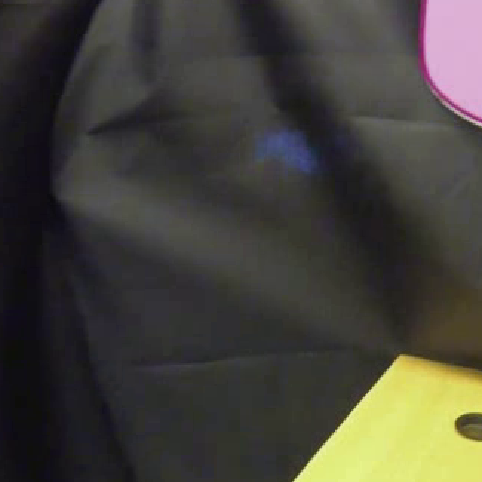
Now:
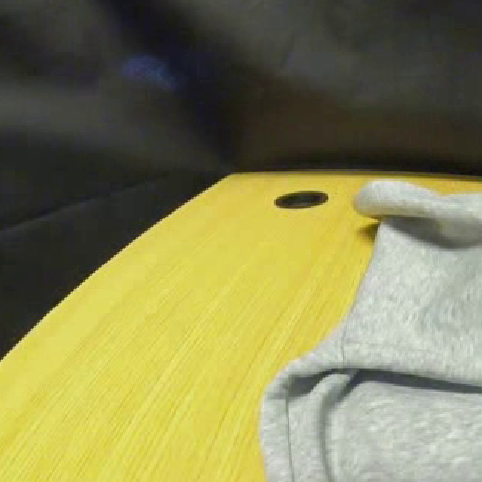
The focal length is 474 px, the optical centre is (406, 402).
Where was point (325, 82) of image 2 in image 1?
out of view
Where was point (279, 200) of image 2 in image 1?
[458, 422]
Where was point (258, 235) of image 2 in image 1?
[451, 471]
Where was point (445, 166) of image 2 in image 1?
out of view
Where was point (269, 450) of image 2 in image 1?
out of view
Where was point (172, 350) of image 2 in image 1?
out of view
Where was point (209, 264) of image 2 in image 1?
out of view
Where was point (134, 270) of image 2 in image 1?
out of view
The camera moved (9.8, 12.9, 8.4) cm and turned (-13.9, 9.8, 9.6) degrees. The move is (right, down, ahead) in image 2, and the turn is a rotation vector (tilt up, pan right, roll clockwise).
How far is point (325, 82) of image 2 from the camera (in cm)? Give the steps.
In image 1: out of view, so can't triangulate
Depth by eye: about 41.7 cm
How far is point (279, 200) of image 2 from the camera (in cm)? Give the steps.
In image 1: (458, 422)
Lens distortion: too large to triangulate
Depth by eye: about 44.5 cm
